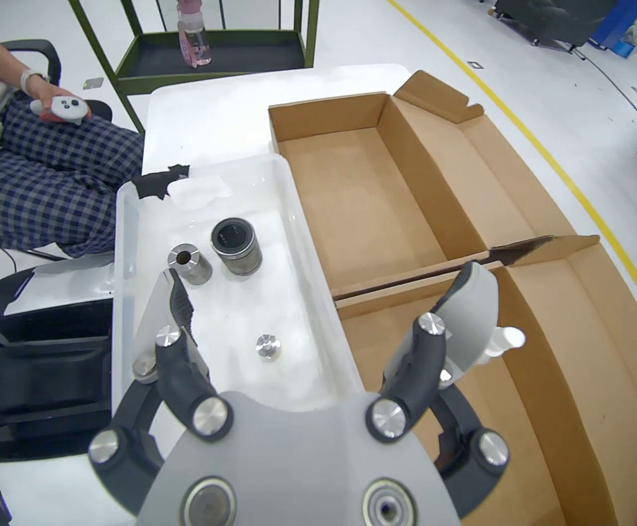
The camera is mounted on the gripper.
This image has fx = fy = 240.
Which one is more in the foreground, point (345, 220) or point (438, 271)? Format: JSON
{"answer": "point (438, 271)"}

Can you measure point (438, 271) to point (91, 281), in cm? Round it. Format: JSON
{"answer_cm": 71}

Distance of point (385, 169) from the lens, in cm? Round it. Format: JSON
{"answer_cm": 41}

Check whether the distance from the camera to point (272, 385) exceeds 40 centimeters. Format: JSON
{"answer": false}

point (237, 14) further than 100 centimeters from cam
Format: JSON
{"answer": true}

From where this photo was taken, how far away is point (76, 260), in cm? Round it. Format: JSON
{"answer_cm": 56}

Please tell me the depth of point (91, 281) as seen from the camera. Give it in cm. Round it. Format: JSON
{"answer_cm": 53}

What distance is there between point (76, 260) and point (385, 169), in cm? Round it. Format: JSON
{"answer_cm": 75}

